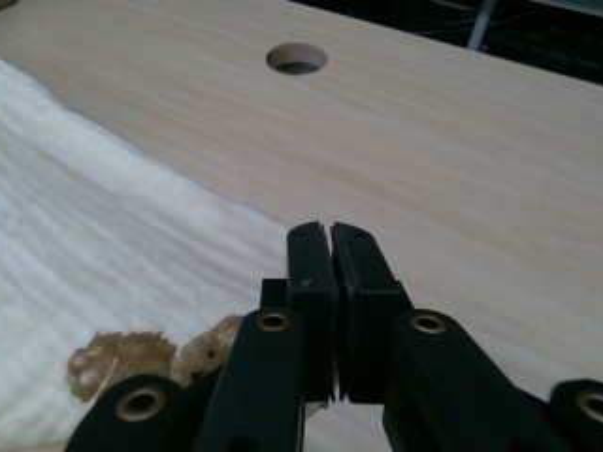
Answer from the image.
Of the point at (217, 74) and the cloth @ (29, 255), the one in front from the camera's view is the cloth @ (29, 255).
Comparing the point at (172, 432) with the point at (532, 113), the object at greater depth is the point at (532, 113).
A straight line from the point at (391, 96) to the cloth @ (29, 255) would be 24.4 cm long.
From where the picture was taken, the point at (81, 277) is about 16.6 cm away.
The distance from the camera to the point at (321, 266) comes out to 8.5 cm.
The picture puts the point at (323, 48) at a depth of 33.4 cm.
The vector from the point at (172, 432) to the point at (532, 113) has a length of 31.0 cm.
